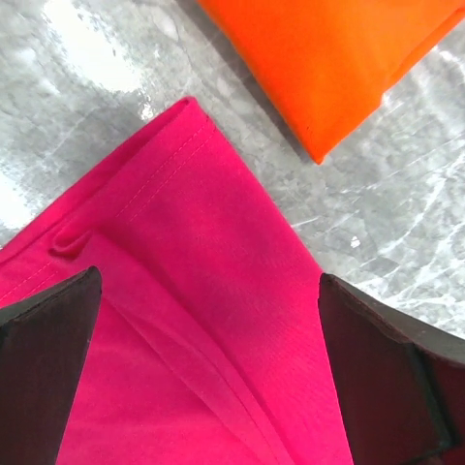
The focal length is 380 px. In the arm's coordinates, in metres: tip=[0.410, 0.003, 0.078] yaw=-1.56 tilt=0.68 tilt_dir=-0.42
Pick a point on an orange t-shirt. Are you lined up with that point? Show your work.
Orange t-shirt: at (325, 58)
Spot straight below the gripper: (177, 239)
Offset right in the image: about 0.062 m
Offset up in the image: about 0.088 m
Image right, in the arm's axes = (cos(yaw), sin(yaw)) = (cos(-1.56), sin(-1.56)) = (0.011, -1.000)
Image up, in the arm's axes = (-sin(yaw), cos(yaw)) = (1.000, 0.011)
Move = offset right * image right + offset up * image up = 0.062 * (0.011, -1.000) + 0.088 * (1.000, 0.011) = (0.089, -0.061) m
New position = tip + move = (0.410, 0.003) + (0.089, -0.061) = (0.499, -0.058) m
Length of the move = sqrt(0.089^2 + (-0.061)^2) = 0.108 m
Lined up (within 0.02 m)? 0.108 >= 0.02, so no
